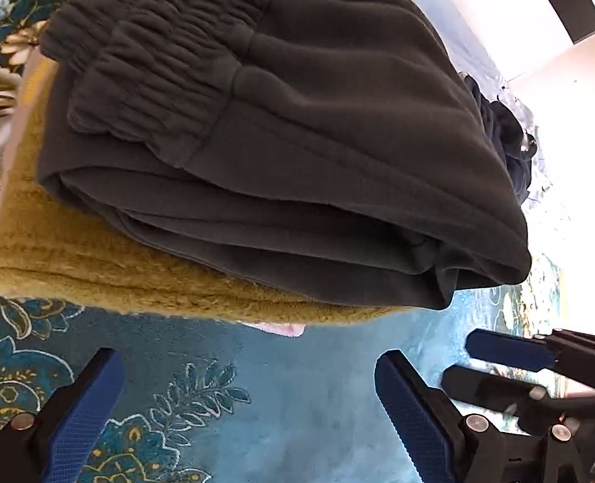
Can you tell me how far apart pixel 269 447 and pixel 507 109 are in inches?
31.34

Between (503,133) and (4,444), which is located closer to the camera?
(4,444)

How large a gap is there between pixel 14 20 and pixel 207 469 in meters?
0.53

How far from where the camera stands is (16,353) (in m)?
0.19

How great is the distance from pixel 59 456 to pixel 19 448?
0.42 inches

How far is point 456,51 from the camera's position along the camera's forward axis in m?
0.87

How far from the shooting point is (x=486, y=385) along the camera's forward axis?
0.511 feet

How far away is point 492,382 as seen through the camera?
15.6cm

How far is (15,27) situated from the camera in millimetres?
219

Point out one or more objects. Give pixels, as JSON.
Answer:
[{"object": "folded mustard knit sweater", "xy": [110, 260]}, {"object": "teal floral blanket", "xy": [269, 446]}]

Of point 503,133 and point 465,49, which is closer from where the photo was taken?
point 503,133

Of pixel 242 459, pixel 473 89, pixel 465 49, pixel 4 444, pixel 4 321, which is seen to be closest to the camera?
pixel 4 444

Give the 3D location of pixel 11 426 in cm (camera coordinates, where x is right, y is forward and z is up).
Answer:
(-7.1, 5.3, -4.9)

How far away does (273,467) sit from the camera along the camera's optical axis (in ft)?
0.91

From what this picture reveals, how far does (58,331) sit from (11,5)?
0.39 meters

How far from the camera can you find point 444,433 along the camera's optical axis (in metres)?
0.07

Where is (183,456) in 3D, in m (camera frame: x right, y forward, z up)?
(-0.093, 0.243, -0.192)

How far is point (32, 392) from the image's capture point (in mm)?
189
